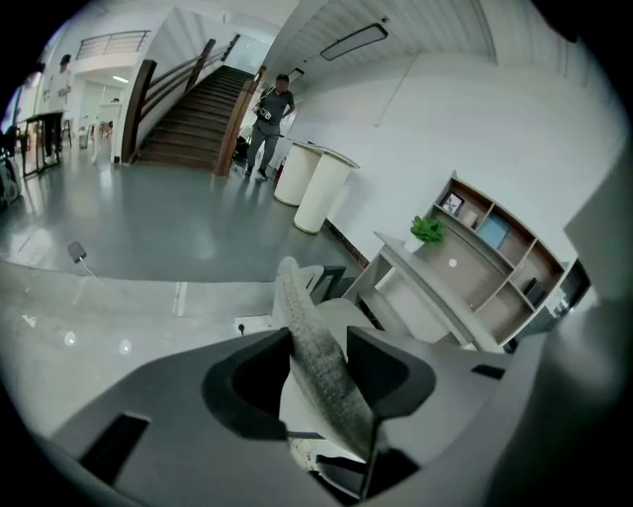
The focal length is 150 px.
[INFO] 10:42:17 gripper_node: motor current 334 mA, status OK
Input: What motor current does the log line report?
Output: 334 mA
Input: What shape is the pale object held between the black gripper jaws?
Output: Long and narrow
Input: Depth estimate for point (397, 137), please. [centimetres]
Output: 108.2 cm.
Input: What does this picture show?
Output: A wide-angle view from a gripper holding a long, pale object in a bright indoor space, with a person standing near a staircase and a shelf unit on the right.
Input: What depth would a depth sensor at the camera report for the point located at (246, 322) (centimetres)?
Output: 75.2 cm.
